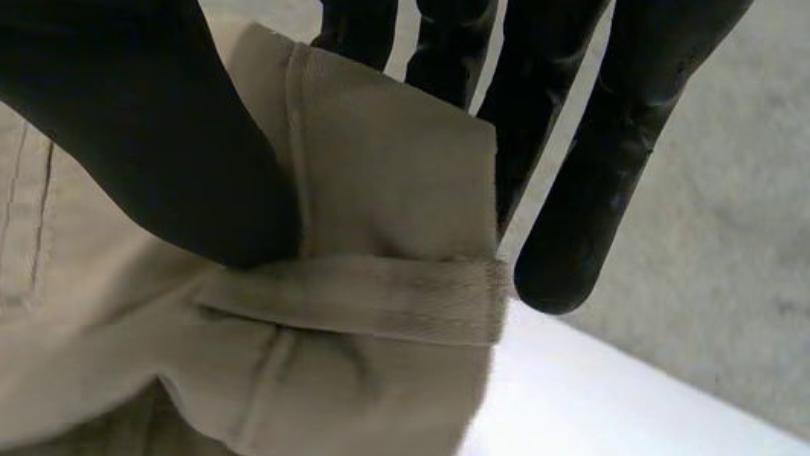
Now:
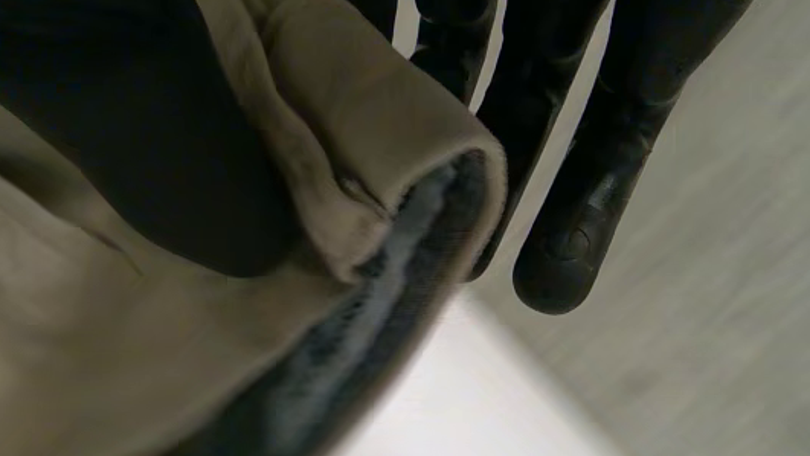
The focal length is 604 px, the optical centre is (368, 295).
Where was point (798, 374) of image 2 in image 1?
[702, 183]
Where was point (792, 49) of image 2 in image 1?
out of view
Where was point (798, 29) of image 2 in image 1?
out of view
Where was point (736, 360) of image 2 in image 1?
[642, 192]
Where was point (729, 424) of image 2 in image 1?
[658, 256]
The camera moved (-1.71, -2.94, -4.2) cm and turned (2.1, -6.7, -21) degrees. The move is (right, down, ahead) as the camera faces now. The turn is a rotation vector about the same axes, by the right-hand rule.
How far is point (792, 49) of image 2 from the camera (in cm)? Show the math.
In image 1: out of view, so can't triangulate
Depth ≈ 54.4 cm
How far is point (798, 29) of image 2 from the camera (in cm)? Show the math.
In image 1: out of view, so can't triangulate
Depth ≈ 54.1 cm
